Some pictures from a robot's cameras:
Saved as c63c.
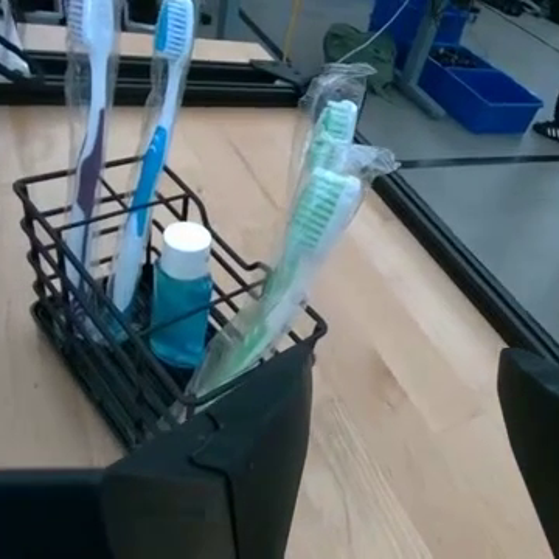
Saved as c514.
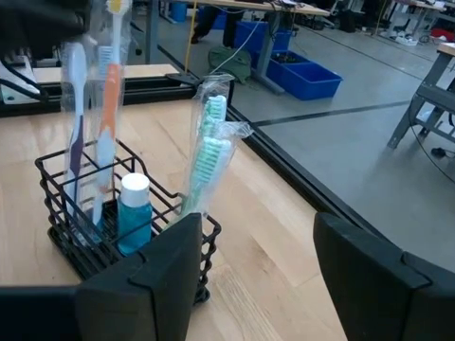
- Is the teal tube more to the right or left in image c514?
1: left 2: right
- 1
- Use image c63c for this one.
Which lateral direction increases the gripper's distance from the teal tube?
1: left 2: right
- 2
